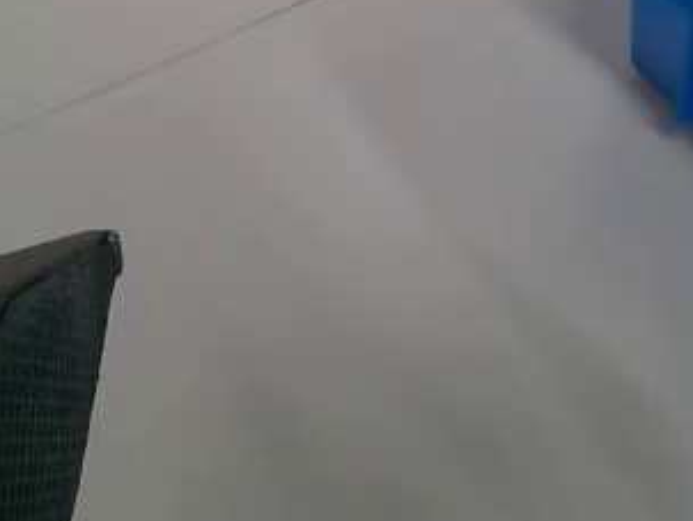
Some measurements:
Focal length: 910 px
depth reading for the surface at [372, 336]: 20.7 cm
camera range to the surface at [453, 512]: 17.7 cm
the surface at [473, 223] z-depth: 22.4 cm
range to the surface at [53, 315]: 8.2 cm
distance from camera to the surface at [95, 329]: 9.3 cm
